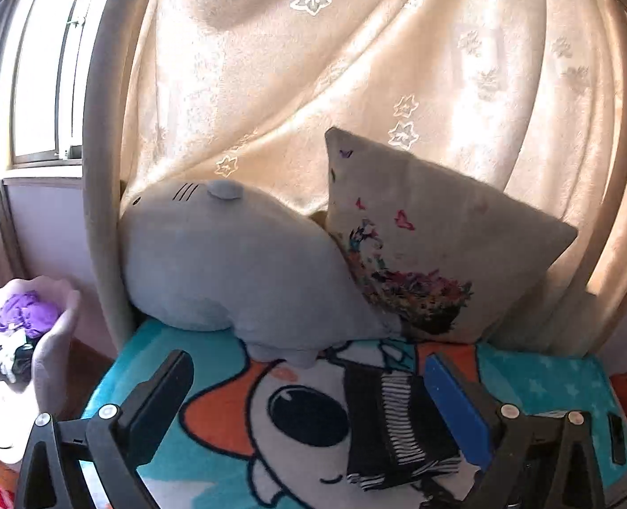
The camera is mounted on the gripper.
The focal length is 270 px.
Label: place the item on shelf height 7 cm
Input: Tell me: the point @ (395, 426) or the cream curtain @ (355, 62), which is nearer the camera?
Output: point @ (395, 426)
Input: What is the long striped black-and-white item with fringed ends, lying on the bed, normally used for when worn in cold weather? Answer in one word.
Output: Warmth
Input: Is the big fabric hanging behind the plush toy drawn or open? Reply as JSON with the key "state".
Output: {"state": "drawn"}
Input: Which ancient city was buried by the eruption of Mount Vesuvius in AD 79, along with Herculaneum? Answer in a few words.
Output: The Roman city of Pompeii
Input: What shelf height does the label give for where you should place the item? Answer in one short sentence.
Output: The label gives a shelf height of 7 cm.
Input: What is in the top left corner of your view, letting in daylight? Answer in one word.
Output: Window
